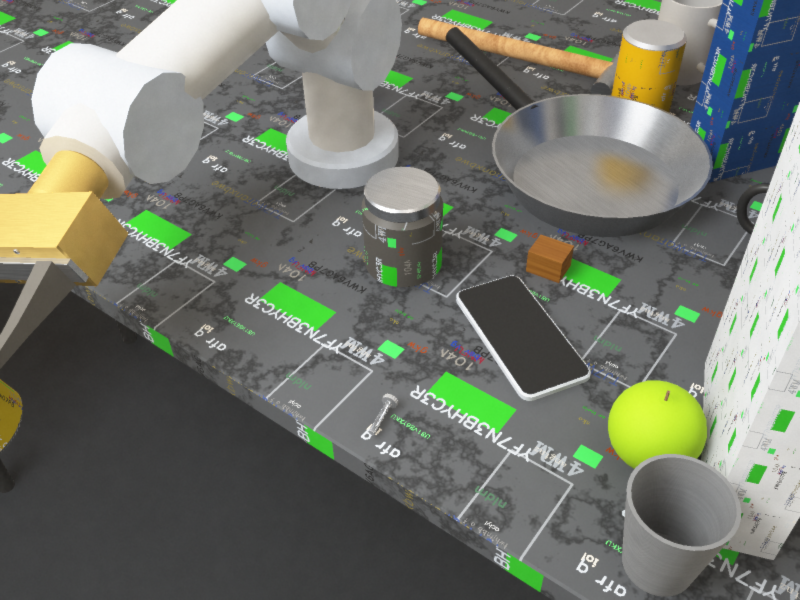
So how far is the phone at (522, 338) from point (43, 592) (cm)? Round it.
~98 centimetres

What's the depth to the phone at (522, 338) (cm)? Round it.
~77 centimetres

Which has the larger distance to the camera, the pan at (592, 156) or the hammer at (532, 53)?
The hammer

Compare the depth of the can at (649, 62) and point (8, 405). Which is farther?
The can at (649, 62)

